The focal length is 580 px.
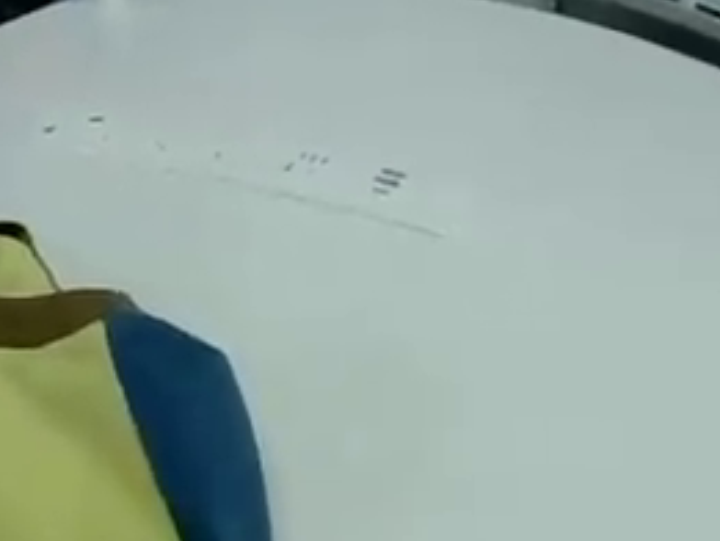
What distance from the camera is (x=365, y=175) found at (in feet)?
0.98

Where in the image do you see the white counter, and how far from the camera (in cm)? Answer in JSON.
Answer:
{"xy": [652, 368], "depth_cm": 20.3}

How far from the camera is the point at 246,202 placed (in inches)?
10.77

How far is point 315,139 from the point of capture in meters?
0.33

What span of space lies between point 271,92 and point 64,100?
164mm

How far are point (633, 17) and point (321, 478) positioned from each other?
225.7 centimetres

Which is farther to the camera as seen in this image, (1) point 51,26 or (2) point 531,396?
(1) point 51,26

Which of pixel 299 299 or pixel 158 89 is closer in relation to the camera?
pixel 299 299

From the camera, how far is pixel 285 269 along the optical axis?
23.3 cm

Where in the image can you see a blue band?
[202, 481]

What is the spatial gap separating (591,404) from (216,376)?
12.6 centimetres

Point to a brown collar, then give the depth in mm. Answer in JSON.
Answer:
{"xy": [15, 307], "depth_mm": 176}

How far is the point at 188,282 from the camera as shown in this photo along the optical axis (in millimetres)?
224

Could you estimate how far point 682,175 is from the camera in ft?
1.14

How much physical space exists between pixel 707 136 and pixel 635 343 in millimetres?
313

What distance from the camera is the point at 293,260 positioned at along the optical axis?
0.781 feet

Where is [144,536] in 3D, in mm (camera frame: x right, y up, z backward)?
(-50, -63, -122)

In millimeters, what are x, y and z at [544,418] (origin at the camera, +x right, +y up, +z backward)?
(62, -46, -181)

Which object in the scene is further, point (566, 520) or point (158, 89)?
point (158, 89)

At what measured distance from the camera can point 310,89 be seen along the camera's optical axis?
1.313 ft
